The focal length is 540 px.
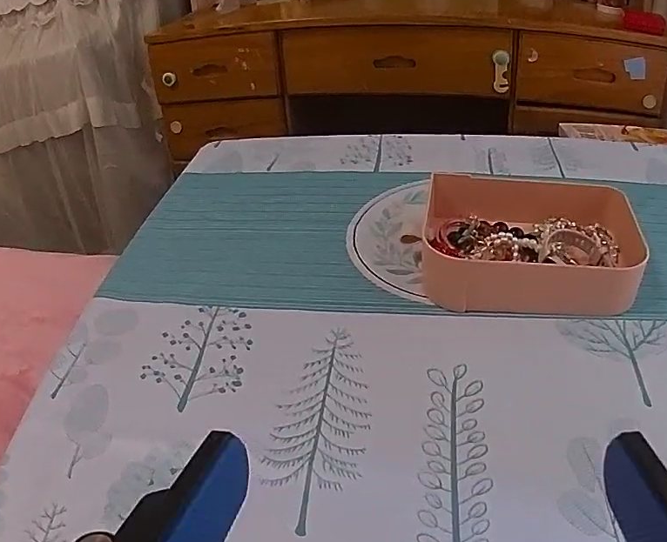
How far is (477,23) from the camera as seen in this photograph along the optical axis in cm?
95.3

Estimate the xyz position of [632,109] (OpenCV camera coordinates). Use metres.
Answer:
(0.609, -0.347, 0.957)

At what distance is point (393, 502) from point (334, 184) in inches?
14.38

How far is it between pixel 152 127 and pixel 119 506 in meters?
1.210

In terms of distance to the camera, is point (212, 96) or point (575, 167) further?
point (212, 96)

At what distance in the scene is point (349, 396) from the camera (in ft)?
1.121

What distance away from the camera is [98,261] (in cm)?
74.7

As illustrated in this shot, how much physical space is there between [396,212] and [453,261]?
0.153 meters

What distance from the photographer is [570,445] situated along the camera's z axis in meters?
0.285

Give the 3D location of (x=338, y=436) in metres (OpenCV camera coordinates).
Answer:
(0.001, 0.100, 0.318)

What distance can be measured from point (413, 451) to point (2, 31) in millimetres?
1575

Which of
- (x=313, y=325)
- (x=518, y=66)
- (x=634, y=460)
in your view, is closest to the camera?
(x=634, y=460)

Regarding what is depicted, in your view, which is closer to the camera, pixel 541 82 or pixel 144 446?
pixel 144 446

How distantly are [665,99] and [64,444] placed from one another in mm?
1159

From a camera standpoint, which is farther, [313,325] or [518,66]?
[518,66]

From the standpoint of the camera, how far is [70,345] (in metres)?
0.414

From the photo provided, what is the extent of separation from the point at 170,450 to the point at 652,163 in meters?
0.589

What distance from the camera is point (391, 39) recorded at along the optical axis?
1.023 metres

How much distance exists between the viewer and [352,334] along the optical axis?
387 mm

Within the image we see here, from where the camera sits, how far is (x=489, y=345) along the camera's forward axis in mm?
360

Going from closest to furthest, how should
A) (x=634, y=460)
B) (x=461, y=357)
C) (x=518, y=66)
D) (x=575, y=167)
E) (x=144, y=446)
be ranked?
(x=634, y=460), (x=144, y=446), (x=461, y=357), (x=575, y=167), (x=518, y=66)

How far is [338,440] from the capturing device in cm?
31.5

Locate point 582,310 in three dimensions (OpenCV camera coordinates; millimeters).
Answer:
(184, 29, 368)
